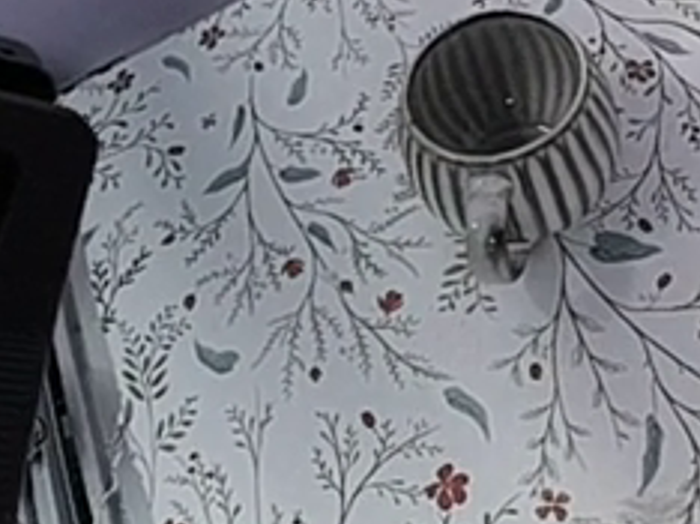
How far does the camera sit from the striped mug (cm)?
Answer: 47 cm
How broad is the striped mug (cm)?
Answer: 9 cm
